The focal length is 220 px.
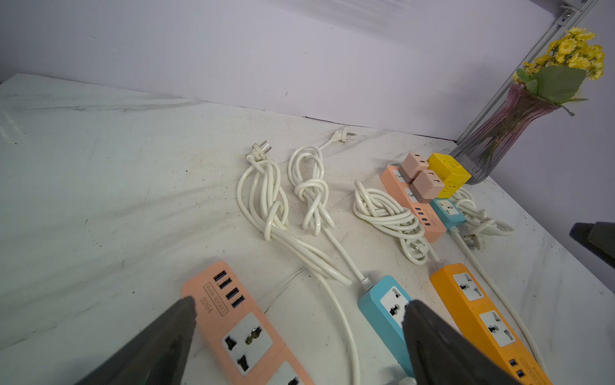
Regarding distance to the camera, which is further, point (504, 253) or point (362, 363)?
point (504, 253)

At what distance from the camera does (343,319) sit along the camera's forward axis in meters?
0.25

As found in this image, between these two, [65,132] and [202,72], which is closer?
[65,132]

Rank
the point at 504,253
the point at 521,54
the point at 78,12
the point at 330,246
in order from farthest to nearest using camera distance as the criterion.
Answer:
the point at 521,54 → the point at 504,253 → the point at 78,12 → the point at 330,246

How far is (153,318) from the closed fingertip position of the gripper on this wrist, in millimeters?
197

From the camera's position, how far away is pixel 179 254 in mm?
255

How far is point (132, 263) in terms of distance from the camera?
236mm

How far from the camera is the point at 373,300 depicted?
0.26 m

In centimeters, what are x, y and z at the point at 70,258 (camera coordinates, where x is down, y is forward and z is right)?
(6.7, 22.3, -24.1)

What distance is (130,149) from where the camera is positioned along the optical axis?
0.34 meters

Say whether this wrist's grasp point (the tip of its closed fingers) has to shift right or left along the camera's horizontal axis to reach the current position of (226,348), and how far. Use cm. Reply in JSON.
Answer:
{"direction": "left", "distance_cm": 6.6}

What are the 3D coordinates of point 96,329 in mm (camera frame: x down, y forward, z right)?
(117, 193, -186)

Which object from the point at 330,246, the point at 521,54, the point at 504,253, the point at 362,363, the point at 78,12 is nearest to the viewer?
the point at 362,363

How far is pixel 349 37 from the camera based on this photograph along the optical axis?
46.4cm

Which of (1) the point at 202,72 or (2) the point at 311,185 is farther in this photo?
(1) the point at 202,72

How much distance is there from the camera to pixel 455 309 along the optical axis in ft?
0.97

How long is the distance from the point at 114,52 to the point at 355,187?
50.6cm

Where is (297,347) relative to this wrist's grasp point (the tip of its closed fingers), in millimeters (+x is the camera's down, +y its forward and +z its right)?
(104, 131, -6)

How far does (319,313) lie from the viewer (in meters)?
0.25

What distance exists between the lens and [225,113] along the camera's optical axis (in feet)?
1.57

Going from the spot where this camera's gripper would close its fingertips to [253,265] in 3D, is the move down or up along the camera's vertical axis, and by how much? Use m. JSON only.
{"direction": "down", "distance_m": 0.039}

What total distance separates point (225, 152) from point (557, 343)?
23.37 inches

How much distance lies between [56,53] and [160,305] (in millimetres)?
467

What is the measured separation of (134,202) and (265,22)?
1.225 ft

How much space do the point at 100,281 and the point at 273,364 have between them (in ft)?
0.62

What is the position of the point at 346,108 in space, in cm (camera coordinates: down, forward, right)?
(-20.4, 57.8, 11.5)

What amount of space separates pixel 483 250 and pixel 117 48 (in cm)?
75.5
